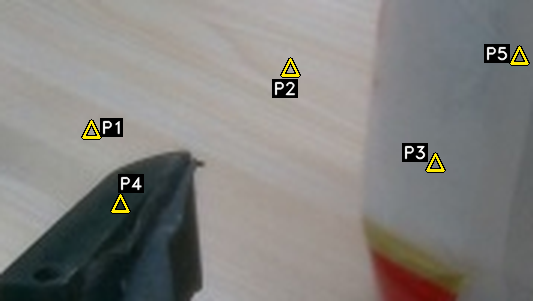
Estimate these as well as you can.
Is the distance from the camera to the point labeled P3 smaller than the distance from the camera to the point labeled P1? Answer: yes
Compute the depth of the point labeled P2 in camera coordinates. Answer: 27.1 cm
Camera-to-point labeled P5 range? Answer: 8.6 cm
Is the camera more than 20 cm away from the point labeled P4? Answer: no
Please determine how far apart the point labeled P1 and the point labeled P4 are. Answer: 17.0 cm
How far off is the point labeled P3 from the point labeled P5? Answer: 2.4 cm
